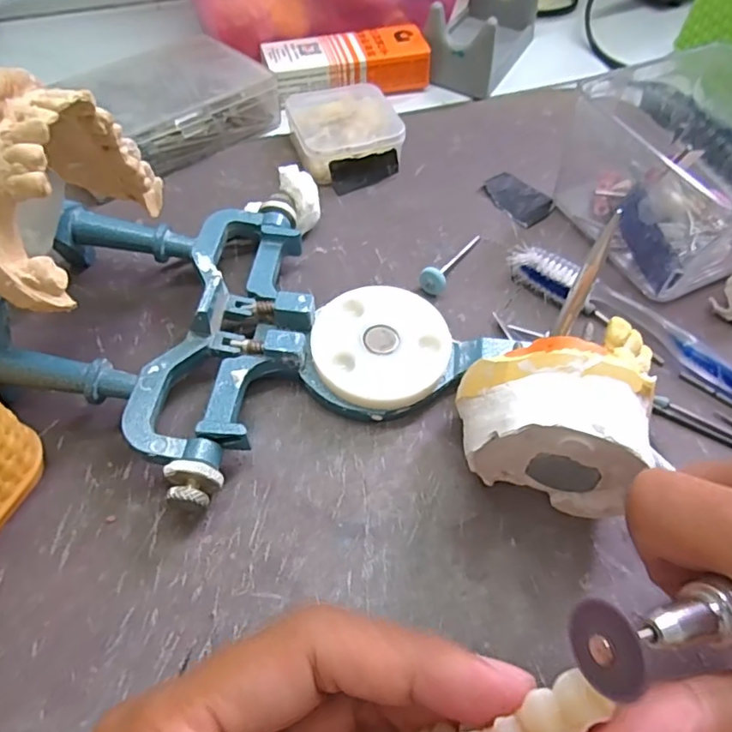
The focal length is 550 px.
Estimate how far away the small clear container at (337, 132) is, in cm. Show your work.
Edge pixels: (290, 138), (405, 138)
True span ≈ 6.3 cm
Apparent span = 405 - 290 = 115 px
Distance from the camera = focal length · true span / apparent span = 550 · 6.3 / 115 = 30.1 cm
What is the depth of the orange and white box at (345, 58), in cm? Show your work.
Edge pixels: (268, 69), (430, 47)
True span ≈ 10.1 cm
Apparent span = √((430 - 268)² + (69 - 47)²) = 163 px
Distance from the camera = focal length · true span / apparent span = 550 · 10.1 / 163 = 34.1 cm
